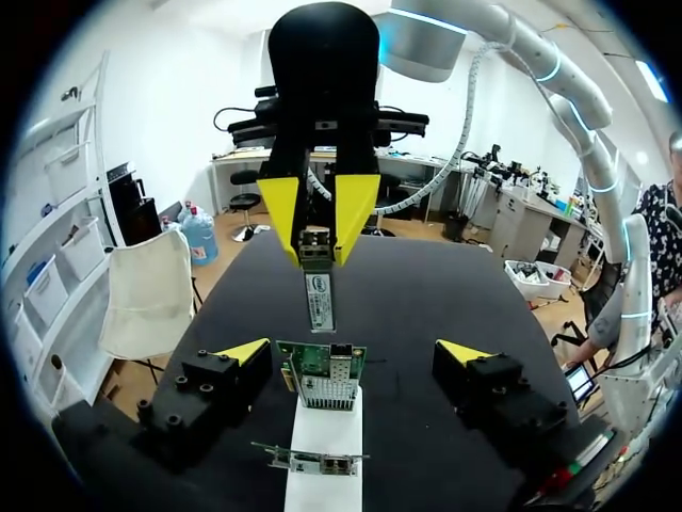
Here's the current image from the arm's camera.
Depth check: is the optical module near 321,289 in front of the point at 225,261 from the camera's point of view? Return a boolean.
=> true
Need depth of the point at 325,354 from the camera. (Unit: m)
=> 0.154 metres
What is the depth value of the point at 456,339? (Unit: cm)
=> 32.8 centimetres
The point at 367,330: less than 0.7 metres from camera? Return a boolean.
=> true
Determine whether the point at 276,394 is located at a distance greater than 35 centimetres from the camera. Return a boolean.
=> false
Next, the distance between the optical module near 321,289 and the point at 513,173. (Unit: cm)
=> 218.0 centimetres
